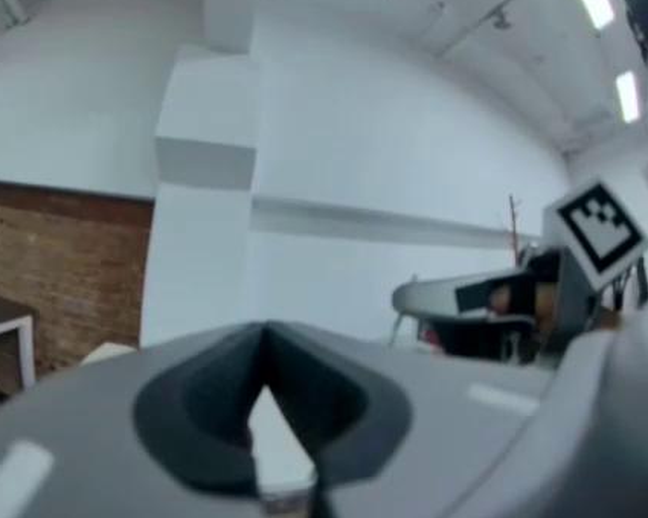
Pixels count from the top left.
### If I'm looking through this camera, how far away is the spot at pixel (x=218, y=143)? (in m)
0.708 meters from the camera.

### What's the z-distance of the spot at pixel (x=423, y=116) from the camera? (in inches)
It's 58.4 inches away.

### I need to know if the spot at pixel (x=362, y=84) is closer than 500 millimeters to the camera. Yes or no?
no

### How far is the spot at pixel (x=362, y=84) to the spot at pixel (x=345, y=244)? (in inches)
Around 41.3 inches.

